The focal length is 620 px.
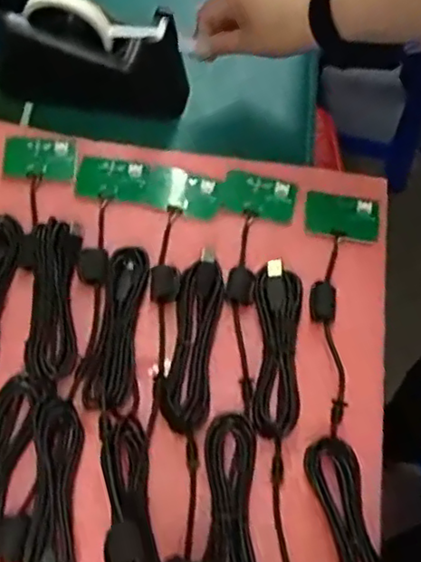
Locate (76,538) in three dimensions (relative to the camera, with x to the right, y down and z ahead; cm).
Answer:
(-10.4, 20.0, 48.3)

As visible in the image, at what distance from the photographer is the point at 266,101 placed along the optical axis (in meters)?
0.69

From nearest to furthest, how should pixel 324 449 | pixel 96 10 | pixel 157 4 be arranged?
pixel 324 449
pixel 96 10
pixel 157 4

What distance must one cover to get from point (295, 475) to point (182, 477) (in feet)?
0.30

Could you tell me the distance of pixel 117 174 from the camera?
58.9cm

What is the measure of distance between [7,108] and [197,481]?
0.44 m

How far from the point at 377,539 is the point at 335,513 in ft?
0.16

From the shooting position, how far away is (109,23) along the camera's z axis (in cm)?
56.8

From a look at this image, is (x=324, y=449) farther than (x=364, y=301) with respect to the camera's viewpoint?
No

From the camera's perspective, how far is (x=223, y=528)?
0.47m

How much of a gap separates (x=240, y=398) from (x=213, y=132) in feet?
1.06

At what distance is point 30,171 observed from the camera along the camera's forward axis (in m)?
0.58

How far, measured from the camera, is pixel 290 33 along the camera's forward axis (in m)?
0.54

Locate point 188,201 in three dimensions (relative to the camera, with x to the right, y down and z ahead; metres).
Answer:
(-0.021, -0.076, 0.583)

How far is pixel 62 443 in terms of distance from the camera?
49.7 cm

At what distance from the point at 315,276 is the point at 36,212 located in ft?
0.88

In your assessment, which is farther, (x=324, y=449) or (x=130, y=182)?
(x=130, y=182)

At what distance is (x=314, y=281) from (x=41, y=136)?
298 millimetres

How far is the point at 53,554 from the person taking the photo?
46.1cm

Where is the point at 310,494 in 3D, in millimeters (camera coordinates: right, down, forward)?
(80, 171, 510)

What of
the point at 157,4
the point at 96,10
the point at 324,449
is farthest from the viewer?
the point at 157,4

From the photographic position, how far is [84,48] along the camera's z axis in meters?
0.58

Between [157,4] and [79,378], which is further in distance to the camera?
[157,4]
